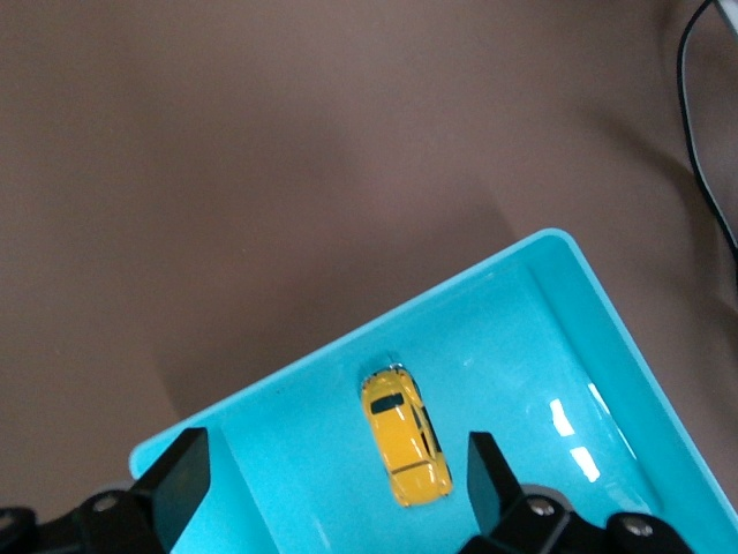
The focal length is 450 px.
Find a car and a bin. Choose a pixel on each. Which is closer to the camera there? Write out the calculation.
Car: at (407, 438), depth ≈ 33.1 cm
Bin: at (623, 345), depth ≈ 24.4 cm
Compare the depths: 24.4 < 33.1
Closer to the camera: bin
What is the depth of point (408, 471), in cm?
33.2
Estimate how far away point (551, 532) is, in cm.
9.5
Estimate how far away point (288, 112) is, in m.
0.39
